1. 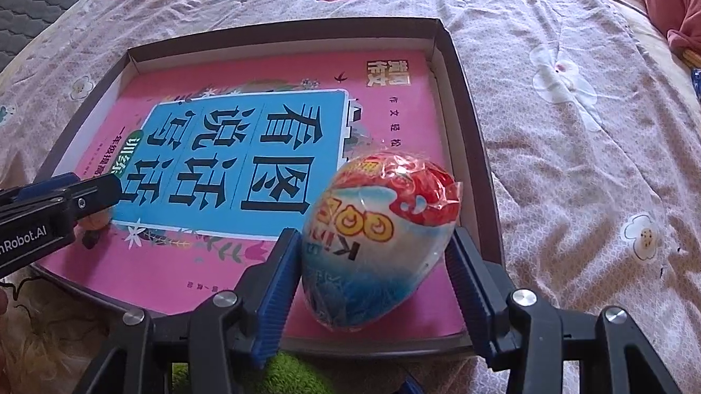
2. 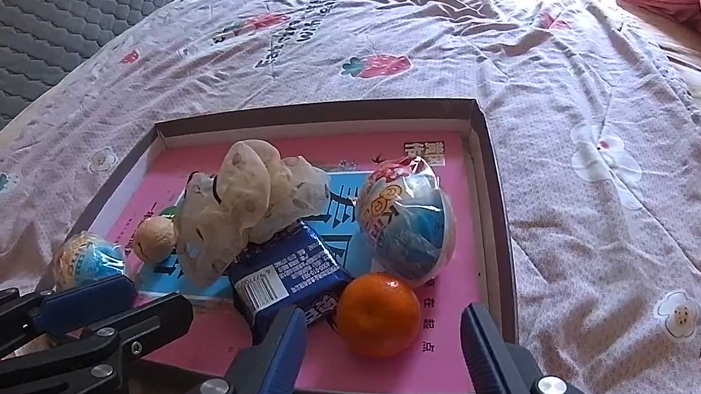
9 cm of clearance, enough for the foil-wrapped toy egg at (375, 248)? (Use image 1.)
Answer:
yes
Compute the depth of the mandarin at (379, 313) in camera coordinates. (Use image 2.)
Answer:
16.0 cm
